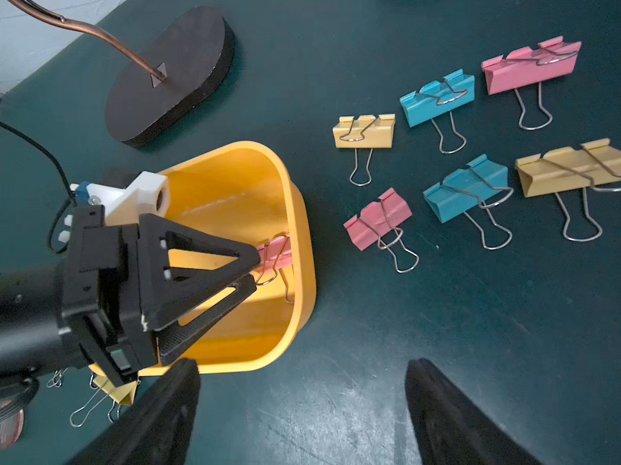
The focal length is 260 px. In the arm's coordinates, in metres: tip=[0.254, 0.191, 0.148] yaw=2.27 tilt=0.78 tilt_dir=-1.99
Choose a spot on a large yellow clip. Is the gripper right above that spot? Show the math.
Large yellow clip: at (574, 168)
Going straight down, the gripper lands at: (361, 328)
Offset right in the picture: about 0.144 m
Offset up in the picture: about 0.103 m
Picture right, in the arm's axes = (cos(yaw), sin(yaw)) = (cos(2.27), sin(2.27)) = (-0.644, 0.765)
Picture up, in the arm's axes = (-sin(yaw), cos(yaw)) = (-0.765, -0.644)
Move = offset right * picture right + offset up * picture up = 0.144 * (-0.644, 0.765) + 0.103 * (-0.765, -0.644) = (-0.172, 0.044) m
New position = tip + move = (0.254, 0.191) + (-0.172, 0.044) = (0.082, 0.235) m
Distance to move = sqrt((-0.172)^2 + 0.044^2) = 0.178 m
Lined up (within 0.02 m)? 0.178 >= 0.02, so no
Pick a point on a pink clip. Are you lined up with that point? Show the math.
Pink clip: at (529, 69)
Going straight down, the gripper lands at: (361, 328)
Offset right in the picture: about 0.136 m
Offset up in the picture: about 0.184 m
Picture right, in the arm's axes = (cos(yaw), sin(yaw)) = (cos(2.27), sin(2.27)) = (-0.644, 0.765)
Picture up, in the arm's axes = (-sin(yaw), cos(yaw)) = (-0.765, -0.644)
Move = offset right * picture right + offset up * picture up = 0.136 * (-0.644, 0.765) + 0.184 * (-0.765, -0.644) = (-0.228, -0.014) m
New position = tip + move = (0.254, 0.191) + (-0.228, -0.014) = (0.026, 0.177) m
Distance to move = sqrt((-0.228)^2 + (-0.014)^2) = 0.228 m
Lined up (within 0.02 m)? 0.228 >= 0.02, so no
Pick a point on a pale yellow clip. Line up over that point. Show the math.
Pale yellow clip: at (364, 130)
Going straight down, the gripper lands at: (361, 328)
Offset right in the picture: about 0.015 m
Offset up in the picture: about 0.151 m
Picture right, in the arm's axes = (cos(yaw), sin(yaw)) = (cos(2.27), sin(2.27)) = (-0.644, 0.765)
Picture up, in the arm's axes = (-sin(yaw), cos(yaw)) = (-0.765, -0.644)
Move = offset right * picture right + offset up * picture up = 0.015 * (-0.644, 0.765) + 0.151 * (-0.765, -0.644) = (-0.125, -0.086) m
New position = tip + move = (0.254, 0.191) + (-0.125, -0.086) = (0.129, 0.105) m
Distance to move = sqrt((-0.125)^2 + (-0.086)^2) = 0.152 m
Lined up already (within 0.02 m)? 0.152 >= 0.02, so no
